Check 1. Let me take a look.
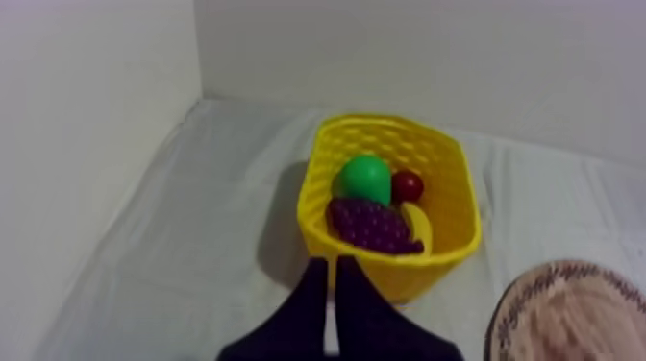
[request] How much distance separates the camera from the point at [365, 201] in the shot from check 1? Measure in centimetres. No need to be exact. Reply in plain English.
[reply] The estimated depth of the point at [365, 201] in the shot from check 1 from the camera is 45 cm.
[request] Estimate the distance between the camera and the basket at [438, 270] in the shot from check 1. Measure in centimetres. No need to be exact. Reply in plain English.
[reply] From the lens, the basket at [438, 270] in the shot from check 1 is about 36 cm away.
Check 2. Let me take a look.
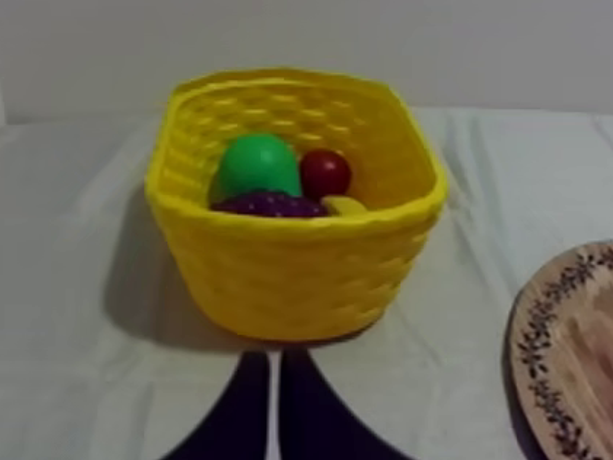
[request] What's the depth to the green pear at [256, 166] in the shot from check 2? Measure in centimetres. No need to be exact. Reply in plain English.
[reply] The distance from the camera to the green pear at [256, 166] in the shot from check 2 is 45 cm.
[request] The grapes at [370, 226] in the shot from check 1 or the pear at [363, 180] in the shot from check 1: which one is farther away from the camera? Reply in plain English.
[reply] Seen from the camera, of the grapes at [370, 226] in the shot from check 1 and the pear at [363, 180] in the shot from check 1 the further one is the pear.
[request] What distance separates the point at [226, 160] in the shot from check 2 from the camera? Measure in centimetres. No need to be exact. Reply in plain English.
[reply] The range from the camera to the point at [226, 160] in the shot from check 2 is 46 cm.
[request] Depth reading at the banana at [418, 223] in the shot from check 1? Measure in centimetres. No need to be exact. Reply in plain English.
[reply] From where the picture was taken, the banana at [418, 223] in the shot from check 1 is about 47 cm away.
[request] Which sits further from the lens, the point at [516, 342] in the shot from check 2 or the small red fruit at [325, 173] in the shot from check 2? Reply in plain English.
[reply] In terms of distance to the camera, between the small red fruit at [325, 173] in the shot from check 2 and the point at [516, 342] in the shot from check 2 the larger belongs to the small red fruit at [325, 173] in the shot from check 2.
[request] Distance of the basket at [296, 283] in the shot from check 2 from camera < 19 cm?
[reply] no
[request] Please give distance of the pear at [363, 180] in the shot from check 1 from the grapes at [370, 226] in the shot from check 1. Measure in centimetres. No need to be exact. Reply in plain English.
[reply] The vector from the pear at [363, 180] in the shot from check 1 to the grapes at [370, 226] in the shot from check 1 has a length of 8 cm.
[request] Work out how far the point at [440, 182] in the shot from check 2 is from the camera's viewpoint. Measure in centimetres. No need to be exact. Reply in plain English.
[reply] In camera coordinates, the point at [440, 182] in the shot from check 2 has a depth of 36 cm.
